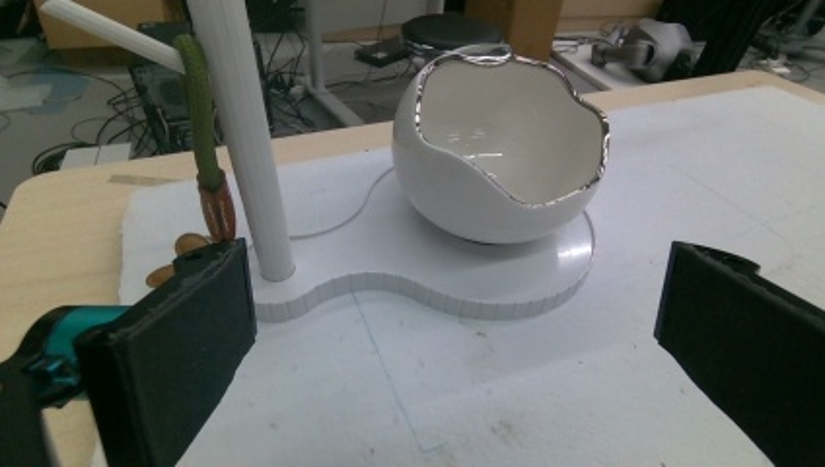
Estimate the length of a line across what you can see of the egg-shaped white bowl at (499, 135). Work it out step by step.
Real size ≈ 13.5 cm
Edges: (392, 147), (606, 147)
Size in the image = 606 − 392 = 214 px
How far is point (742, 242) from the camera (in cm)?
33.0
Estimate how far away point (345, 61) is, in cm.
225.6
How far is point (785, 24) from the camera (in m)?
2.756
